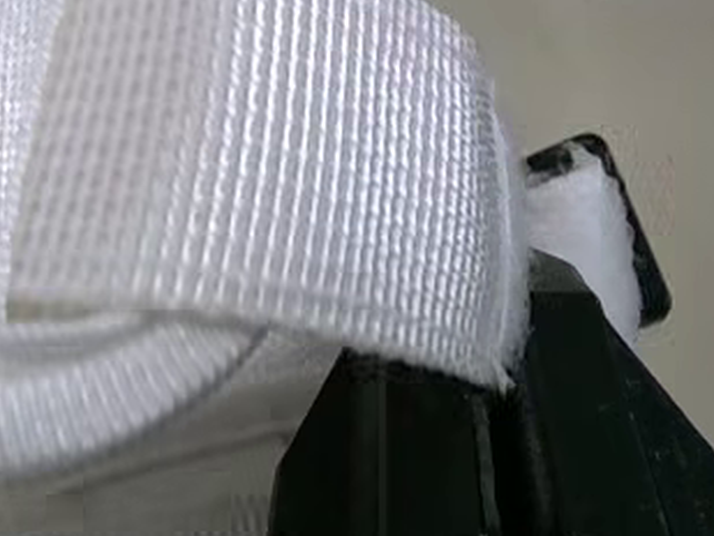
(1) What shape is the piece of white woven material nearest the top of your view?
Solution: It is a wide, flat band that curves over at its right side.
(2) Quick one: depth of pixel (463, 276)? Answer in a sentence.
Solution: That's 6.9cm.
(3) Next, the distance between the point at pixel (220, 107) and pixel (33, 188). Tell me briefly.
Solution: Close to 1.7cm.
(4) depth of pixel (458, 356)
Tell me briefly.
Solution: 6.7cm.
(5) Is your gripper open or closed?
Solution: Mostly closed
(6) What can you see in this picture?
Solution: A wide white woven strap with a frayed edge fills much of the view, with black gripper fingers beside it and a plain beige surface behind.
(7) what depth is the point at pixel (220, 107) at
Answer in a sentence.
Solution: I'd say 6.8cm.
